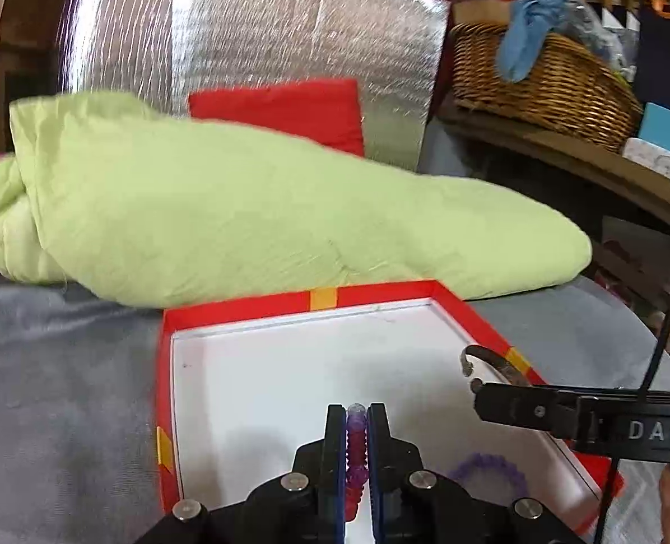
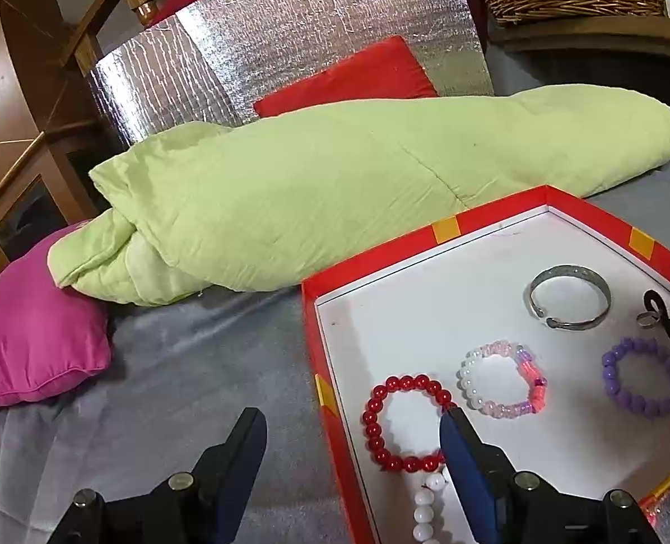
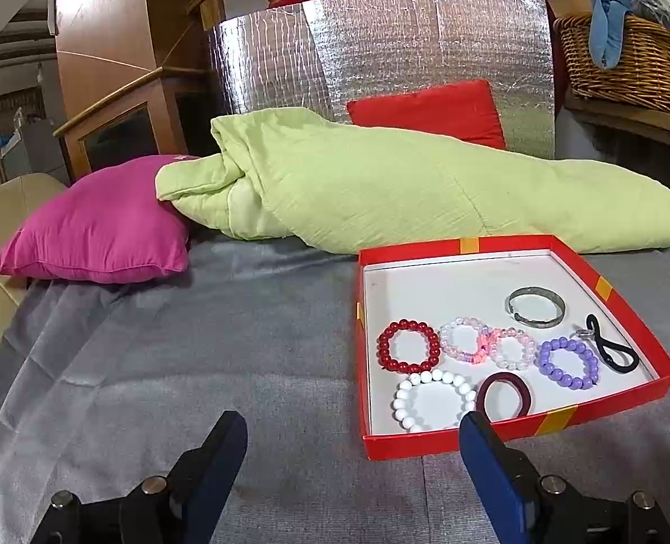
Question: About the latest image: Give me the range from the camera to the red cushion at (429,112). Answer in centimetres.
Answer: 84.8

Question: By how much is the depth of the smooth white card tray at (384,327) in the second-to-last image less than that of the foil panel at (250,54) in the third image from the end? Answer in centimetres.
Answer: 45.3

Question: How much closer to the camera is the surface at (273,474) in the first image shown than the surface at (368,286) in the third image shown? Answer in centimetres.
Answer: 22.9

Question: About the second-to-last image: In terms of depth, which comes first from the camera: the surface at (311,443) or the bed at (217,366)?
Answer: surface at (311,443)

